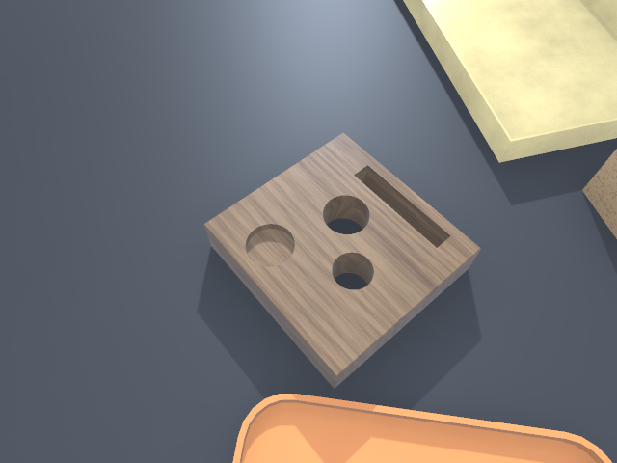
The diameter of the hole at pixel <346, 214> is 3.1 centimetres.
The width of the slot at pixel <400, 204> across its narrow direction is 1.3 centimetres.
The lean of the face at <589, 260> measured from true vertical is 90°.
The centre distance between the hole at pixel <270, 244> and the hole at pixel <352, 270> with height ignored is 5.4 centimetres.
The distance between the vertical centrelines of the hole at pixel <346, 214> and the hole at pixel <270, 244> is 5.4 centimetres.
